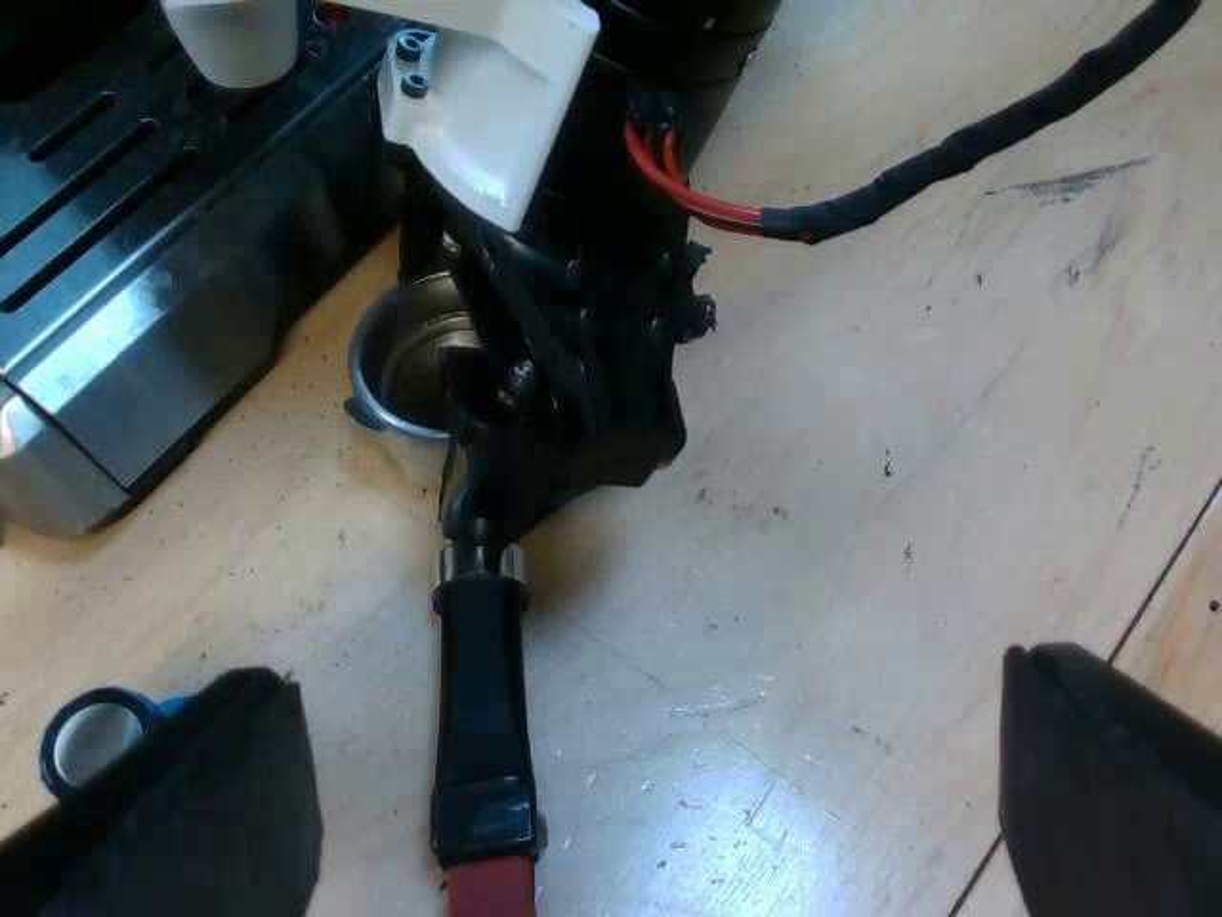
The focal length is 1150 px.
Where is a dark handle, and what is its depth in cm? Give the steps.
Location: (485, 803)
Edges: (484, 574), (484, 858)
Size in the image = 858 - 574 = 284 px
True size: about 7.0 cm
Distance from the camera = focal length * true size / size in the image = 1150 * 7.0 / 284 = 28.3 cm
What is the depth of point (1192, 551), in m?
0.342
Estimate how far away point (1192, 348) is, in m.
0.372
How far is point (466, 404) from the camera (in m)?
0.260
